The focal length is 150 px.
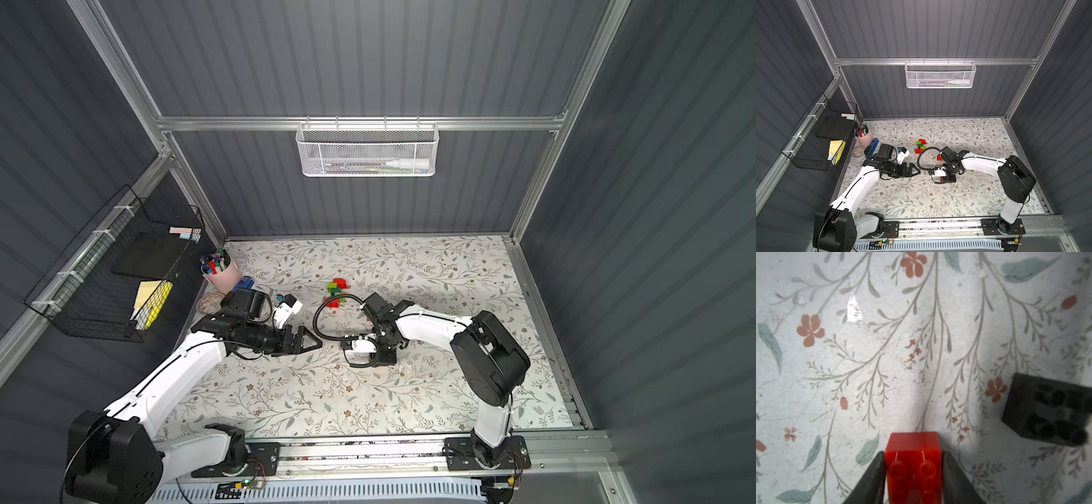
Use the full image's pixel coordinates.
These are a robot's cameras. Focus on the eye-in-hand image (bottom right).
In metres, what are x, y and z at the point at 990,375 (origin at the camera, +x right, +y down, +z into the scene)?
(0.042, -0.002, 0.096)

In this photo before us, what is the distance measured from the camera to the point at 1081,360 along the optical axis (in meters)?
0.097

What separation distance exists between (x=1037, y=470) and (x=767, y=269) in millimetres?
212

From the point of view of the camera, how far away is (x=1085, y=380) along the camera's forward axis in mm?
99

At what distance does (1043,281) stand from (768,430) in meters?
0.199

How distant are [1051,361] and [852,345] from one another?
126 millimetres

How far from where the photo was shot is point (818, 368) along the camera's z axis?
0.299 feet

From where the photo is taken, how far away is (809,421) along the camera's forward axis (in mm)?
96

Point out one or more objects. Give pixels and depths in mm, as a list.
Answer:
- black brick (1049, 409): 84 mm
- red brick (912, 475): 83 mm

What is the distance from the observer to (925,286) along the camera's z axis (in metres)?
0.087

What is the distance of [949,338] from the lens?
0.092 m

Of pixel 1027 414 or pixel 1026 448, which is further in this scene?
pixel 1026 448

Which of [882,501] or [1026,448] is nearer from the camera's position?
[882,501]

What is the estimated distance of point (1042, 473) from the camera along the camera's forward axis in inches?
4.23

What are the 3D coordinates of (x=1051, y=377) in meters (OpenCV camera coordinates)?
(0.081, 0.000, 0.098)

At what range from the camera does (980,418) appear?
100 mm

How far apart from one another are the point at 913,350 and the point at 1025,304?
0.234 feet
